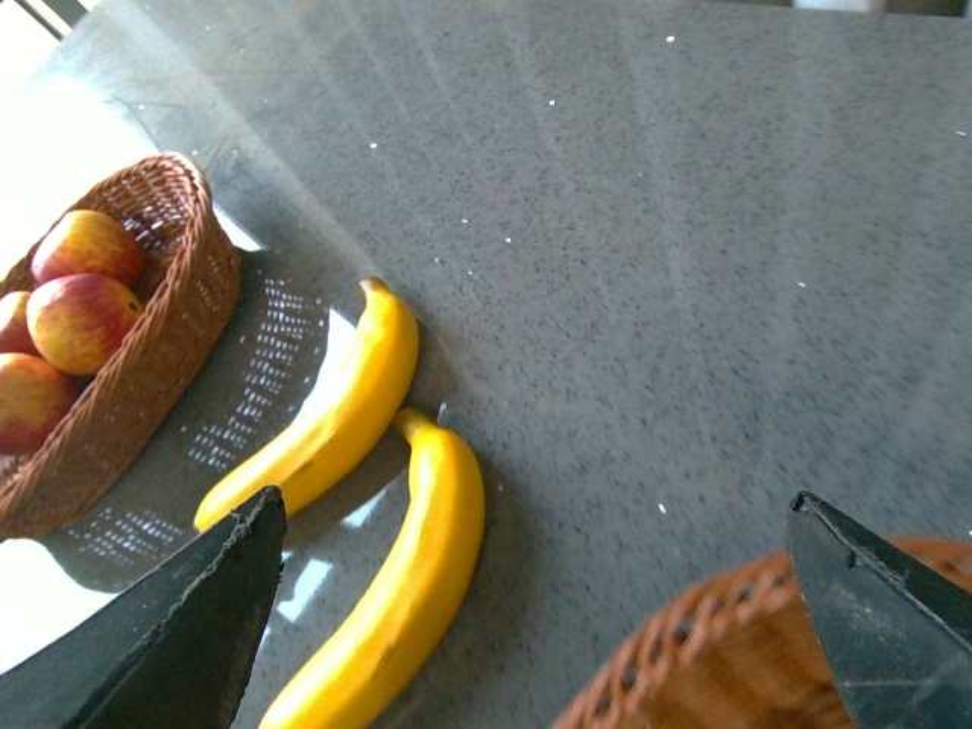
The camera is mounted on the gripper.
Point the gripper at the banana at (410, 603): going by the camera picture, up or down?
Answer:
Down.
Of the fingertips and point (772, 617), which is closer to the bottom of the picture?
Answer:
Point (772, 617).
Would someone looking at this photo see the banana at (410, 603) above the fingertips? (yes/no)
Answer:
No.
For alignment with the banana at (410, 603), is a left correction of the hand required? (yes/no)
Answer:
Yes.
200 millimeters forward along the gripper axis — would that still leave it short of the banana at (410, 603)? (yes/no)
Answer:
No.
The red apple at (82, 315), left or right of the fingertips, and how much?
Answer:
Left: 288 millimeters.
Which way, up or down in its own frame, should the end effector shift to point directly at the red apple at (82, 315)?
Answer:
Down.
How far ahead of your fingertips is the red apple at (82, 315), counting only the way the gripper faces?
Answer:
301 millimeters.
